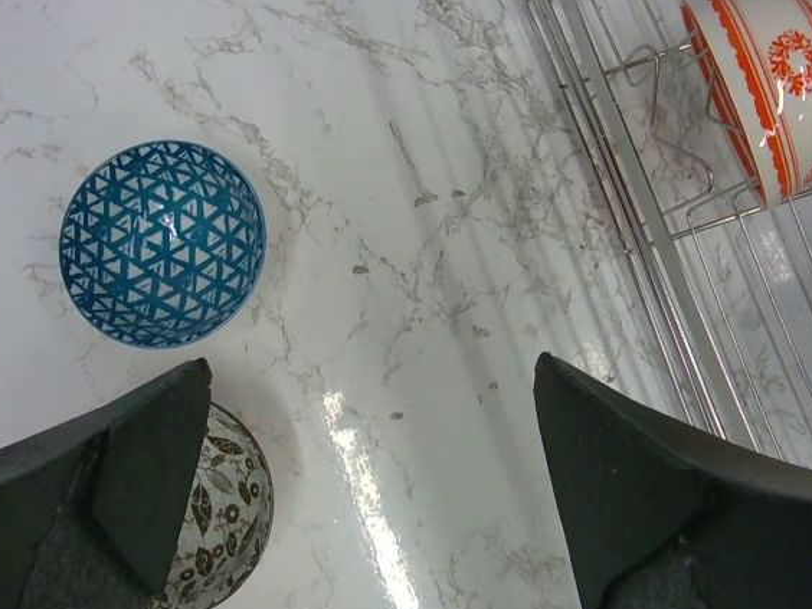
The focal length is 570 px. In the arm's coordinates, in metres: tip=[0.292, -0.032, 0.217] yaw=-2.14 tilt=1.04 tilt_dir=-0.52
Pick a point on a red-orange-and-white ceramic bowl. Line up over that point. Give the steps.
Red-orange-and-white ceramic bowl: pixel (760, 36)
Where the gripper would land: (403, 378)
Gap right in the image: about 0.155 m
Gap up in the image: about 0.140 m
Image right, in the arm's axes = (cos(yaw), sin(yaw)) = (cos(-2.14), sin(-2.14)) = (-0.539, -0.842)
Image up, in the arm's axes = (-sin(yaw), cos(yaw)) = (0.842, -0.539)
Move = gap right * image right + gap up * image up = 0.155 * (-0.539, -0.842) + 0.140 * (0.842, -0.539) = (0.034, -0.206) m
Goal = tip + move = (0.292, -0.032) + (0.034, -0.206) = (0.326, -0.238) m
Distance to move = sqrt(0.034^2 + (-0.206)^2) = 0.209 m
Lined up already (within 0.02 m)? 0.209 >= 0.02, so no
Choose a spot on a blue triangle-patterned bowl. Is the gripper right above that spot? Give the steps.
Blue triangle-patterned bowl: pixel (161, 242)
Where the gripper would land: (403, 378)
Gap right in the image: about -0.152 m
Gap up in the image: about 0.086 m
Image right, in the arm's axes = (cos(yaw), sin(yaw)) = (cos(-2.14), sin(-2.14)) = (-0.539, -0.842)
Image up, in the arm's axes = (-sin(yaw), cos(yaw)) = (0.842, -0.539)
Move = gap right * image right + gap up * image up = -0.152 * (-0.539, -0.842) + 0.086 * (0.842, -0.539) = (0.154, 0.082) m
Goal = tip + move = (0.292, -0.032) + (0.154, 0.082) = (0.446, 0.050) m
Distance to move = sqrt(0.154^2 + 0.082^2) = 0.174 m
Lined up (within 0.02 m)? 0.174 >= 0.02, so no
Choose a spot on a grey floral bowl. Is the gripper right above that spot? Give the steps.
Grey floral bowl: pixel (229, 511)
Where the gripper would land: (403, 378)
Gap right in the image: about -0.105 m
Gap up in the image: about -0.079 m
Image right, in the arm's axes = (cos(yaw), sin(yaw)) = (cos(-2.14), sin(-2.14)) = (-0.539, -0.842)
Image up, in the arm's axes = (-sin(yaw), cos(yaw)) = (0.842, -0.539)
Move = gap right * image right + gap up * image up = -0.105 * (-0.539, -0.842) + (-0.079) * (0.842, -0.539) = (-0.010, 0.131) m
Goal = tip + move = (0.292, -0.032) + (-0.010, 0.131) = (0.282, 0.099) m
Distance to move = sqrt((-0.010)^2 + 0.131^2) = 0.131 m
Lined up (within 0.02 m)? 0.131 >= 0.02, so no
